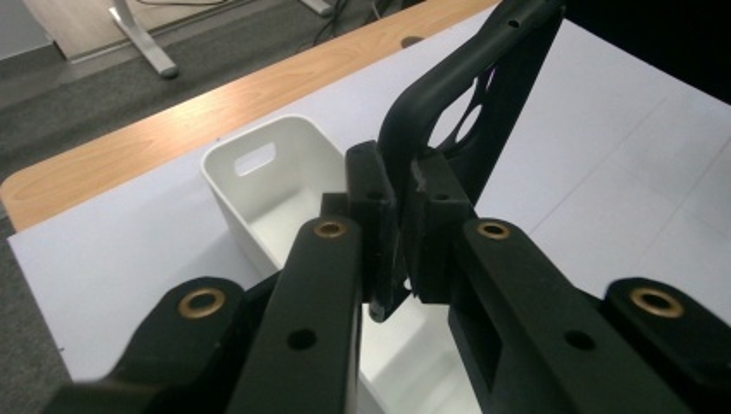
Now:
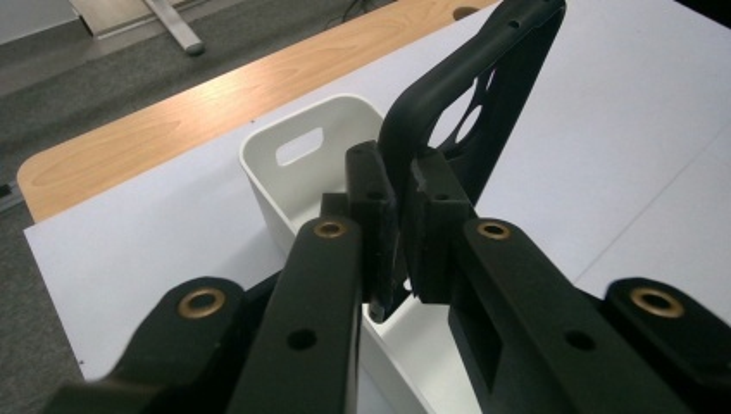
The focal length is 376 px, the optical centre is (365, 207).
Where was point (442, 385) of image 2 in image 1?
[378, 356]
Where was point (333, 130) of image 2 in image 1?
[284, 145]
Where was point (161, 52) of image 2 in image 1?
[135, 76]
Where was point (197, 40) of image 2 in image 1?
[171, 64]
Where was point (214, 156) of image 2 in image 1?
[183, 169]
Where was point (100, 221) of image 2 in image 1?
[80, 228]
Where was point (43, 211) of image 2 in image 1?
[25, 221]
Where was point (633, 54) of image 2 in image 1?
[554, 77]
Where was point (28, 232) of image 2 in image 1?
[11, 240]
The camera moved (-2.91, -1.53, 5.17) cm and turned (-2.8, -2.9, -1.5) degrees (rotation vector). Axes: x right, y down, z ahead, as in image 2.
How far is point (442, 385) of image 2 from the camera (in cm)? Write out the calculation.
Same point in image 1: (378, 356)
Lens distortion: small
Corrected for the turn = (378, 356) rotated by (2.8, 2.9, 1.5) degrees = (393, 336)
Parallax in x = 393 - 442 = -49 px
Pixels from centre = 393 - 365 = 28 px
Depth = (focal length * move right - pixels from centre * move ahead) / parallax = (376 * (-2.91) - 28 * 5.17) / (-49) = (-1094.16 - 144.76) / (-49) = -1238.92 / (-49) = 25.3 cm
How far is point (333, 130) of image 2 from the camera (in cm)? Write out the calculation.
Same point in image 1: (284, 145)
Lens distortion: small
Corrected for the turn = (284, 145) rotated by (2.8, 2.9, 1.5) degrees = (305, 125)
Parallax in x = 305 - 333 = -28 px
Pixels from centre = 305 - 365 = -60 px
Depth = (focal length * move right - pixels from centre * move ahead) / parallax = (376 * (-2.91) - (-60) * 5.17) / (-28) = (-1094.16 - (-310.2)) / (-28) = -783.96 / (-28) = 28.0 cm
